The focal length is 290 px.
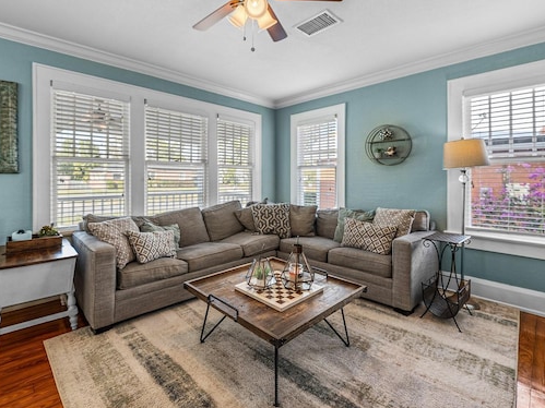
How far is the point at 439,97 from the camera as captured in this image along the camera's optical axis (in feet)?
11.1

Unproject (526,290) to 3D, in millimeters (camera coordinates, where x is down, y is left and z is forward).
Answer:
(820, -2447, 2990)

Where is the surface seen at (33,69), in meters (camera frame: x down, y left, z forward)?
(-1.35, 2.39, 2.64)

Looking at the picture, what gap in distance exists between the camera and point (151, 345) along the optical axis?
2.24 m

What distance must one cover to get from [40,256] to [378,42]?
369 cm

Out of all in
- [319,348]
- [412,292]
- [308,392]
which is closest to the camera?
[308,392]

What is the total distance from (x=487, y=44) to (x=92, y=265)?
171 inches

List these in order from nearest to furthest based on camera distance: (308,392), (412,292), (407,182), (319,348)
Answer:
(308,392) → (319,348) → (412,292) → (407,182)

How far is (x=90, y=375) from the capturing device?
1.91 m

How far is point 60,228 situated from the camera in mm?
2951

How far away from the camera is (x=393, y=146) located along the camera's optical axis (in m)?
3.77

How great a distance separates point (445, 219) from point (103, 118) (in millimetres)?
4122

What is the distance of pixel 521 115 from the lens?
295 centimetres

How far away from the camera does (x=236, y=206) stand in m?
4.24

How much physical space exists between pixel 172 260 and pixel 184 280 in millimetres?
240

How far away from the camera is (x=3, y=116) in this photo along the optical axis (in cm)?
252

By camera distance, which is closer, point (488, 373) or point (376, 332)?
point (488, 373)

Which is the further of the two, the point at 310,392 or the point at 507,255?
the point at 507,255

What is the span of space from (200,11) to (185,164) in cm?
210

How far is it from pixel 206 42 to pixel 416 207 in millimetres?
3112

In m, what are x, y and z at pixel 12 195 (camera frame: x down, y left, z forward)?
(-0.09, 2.51, 2.64)

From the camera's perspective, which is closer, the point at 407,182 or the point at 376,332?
the point at 376,332

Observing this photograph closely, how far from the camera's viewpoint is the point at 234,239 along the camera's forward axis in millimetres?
3789
